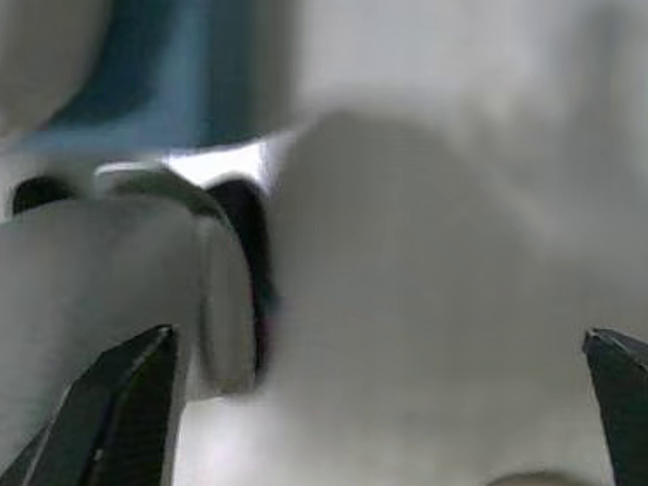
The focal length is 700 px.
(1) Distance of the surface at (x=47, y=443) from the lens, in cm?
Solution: 8.1
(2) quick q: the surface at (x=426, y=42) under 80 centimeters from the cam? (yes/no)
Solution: Yes.
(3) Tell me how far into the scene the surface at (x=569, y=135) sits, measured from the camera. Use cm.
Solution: 55.7
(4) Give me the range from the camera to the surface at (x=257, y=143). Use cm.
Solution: 56.6
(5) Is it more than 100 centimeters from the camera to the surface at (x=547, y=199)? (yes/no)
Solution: No.
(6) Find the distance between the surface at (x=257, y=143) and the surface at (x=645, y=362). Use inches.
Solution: 19.3
